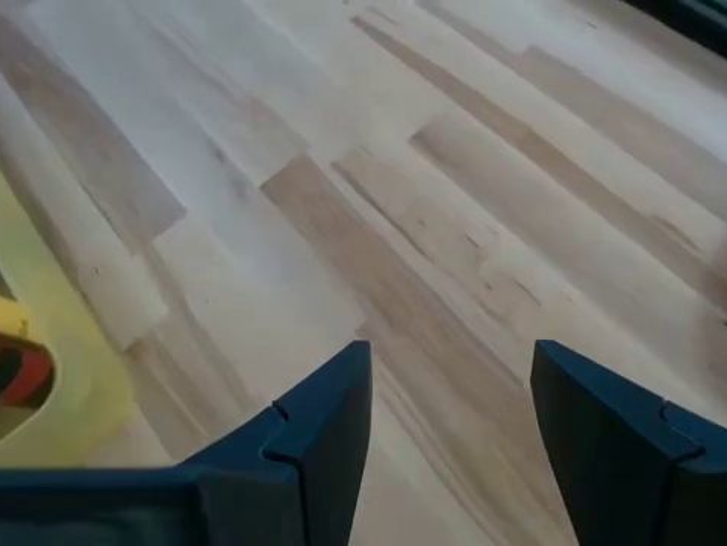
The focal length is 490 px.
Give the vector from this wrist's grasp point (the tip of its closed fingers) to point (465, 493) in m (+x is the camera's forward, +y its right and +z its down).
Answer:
(0.125, 0.028, 0.088)

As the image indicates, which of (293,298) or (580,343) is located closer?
(580,343)

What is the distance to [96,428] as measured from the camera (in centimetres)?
26.6

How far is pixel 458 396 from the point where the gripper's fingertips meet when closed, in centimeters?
15.3

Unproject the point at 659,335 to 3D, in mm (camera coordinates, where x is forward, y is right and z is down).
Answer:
(239, 154, 33)

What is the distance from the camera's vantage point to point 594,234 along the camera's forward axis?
266 millimetres

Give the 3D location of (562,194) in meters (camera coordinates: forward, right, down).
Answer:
(0.279, 0.118, -0.046)

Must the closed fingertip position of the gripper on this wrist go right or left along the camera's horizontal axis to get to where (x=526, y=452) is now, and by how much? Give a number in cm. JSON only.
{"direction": "right", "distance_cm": 5.9}

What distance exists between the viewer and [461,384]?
0.252 meters

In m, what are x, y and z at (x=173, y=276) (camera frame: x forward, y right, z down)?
(0.313, -0.115, 0.002)

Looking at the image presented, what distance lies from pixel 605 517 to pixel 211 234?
0.288m

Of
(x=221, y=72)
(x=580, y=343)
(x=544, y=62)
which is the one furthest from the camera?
(x=221, y=72)

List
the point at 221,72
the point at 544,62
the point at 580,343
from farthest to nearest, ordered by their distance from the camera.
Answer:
the point at 221,72, the point at 544,62, the point at 580,343

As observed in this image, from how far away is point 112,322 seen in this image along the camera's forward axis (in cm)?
31.0

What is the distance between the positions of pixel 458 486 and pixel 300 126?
0.244 metres

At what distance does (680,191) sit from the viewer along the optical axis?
0.265 metres

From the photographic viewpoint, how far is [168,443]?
274 millimetres

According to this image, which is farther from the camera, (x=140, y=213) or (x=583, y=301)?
(x=140, y=213)

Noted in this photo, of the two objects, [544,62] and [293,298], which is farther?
[544,62]

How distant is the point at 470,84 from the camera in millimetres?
323

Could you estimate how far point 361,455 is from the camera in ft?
0.302

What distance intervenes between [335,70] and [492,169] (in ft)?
0.454

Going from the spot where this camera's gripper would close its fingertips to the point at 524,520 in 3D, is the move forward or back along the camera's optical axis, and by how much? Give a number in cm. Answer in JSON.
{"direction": "forward", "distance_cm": 11.5}

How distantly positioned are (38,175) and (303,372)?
0.819ft

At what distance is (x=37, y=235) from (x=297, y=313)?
7.32 inches

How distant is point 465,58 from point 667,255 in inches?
7.32

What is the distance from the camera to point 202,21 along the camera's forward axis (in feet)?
1.298
